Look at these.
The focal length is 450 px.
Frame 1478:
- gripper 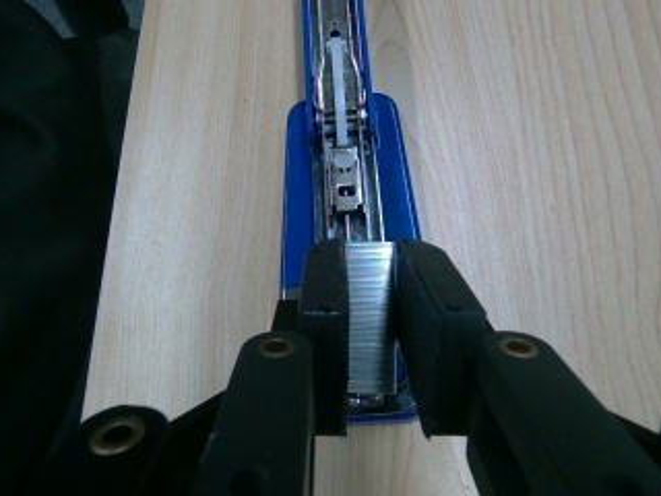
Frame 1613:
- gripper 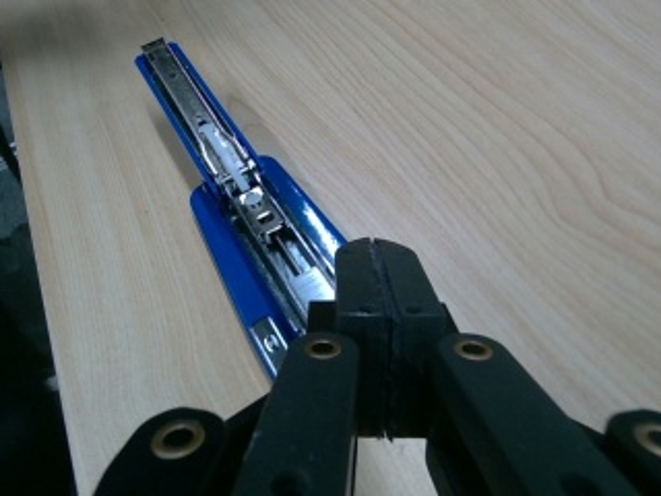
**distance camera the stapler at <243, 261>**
Looks like 19.4 centimeters.

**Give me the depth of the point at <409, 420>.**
I'd say 7.8 centimeters.

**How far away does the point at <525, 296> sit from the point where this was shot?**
Its depth is about 18.3 centimeters.

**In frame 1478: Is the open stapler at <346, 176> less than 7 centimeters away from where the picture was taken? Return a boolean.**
False

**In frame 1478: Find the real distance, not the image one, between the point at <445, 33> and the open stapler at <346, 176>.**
10.5 centimeters or so.

